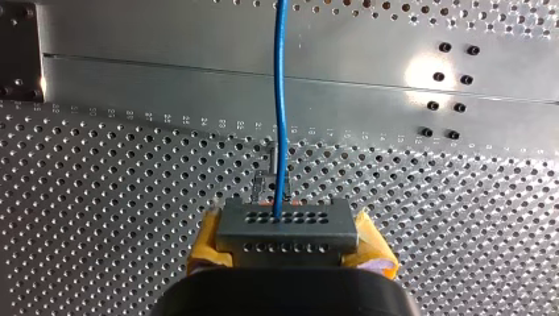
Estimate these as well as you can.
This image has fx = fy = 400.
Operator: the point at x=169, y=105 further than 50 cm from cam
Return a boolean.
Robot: False
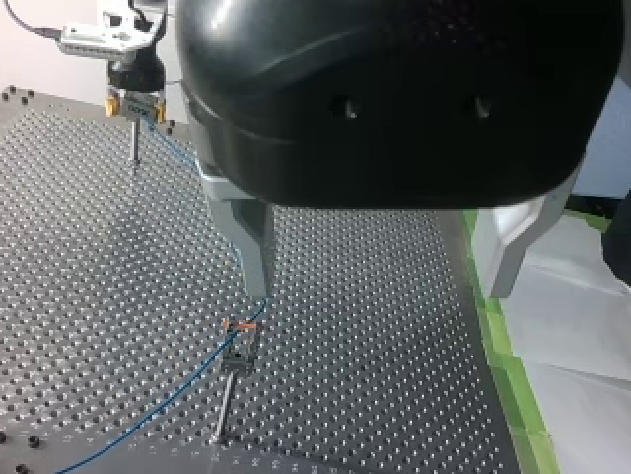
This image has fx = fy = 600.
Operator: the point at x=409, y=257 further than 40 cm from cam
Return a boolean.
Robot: True
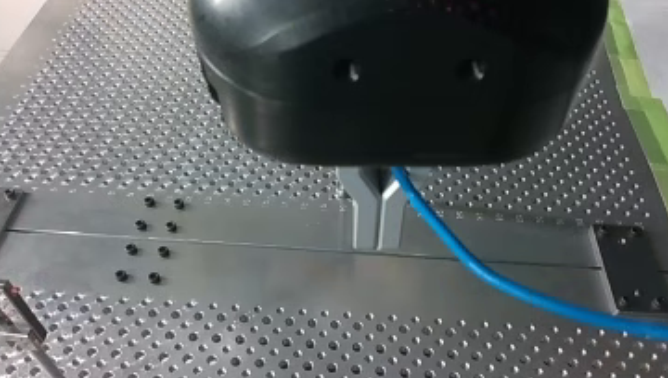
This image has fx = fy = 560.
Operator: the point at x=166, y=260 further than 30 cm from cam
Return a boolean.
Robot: True
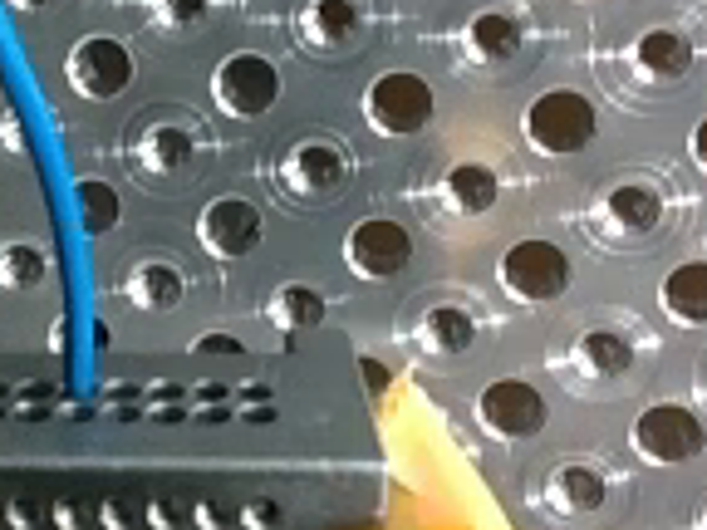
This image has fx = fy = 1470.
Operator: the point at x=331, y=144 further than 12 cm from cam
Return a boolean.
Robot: True
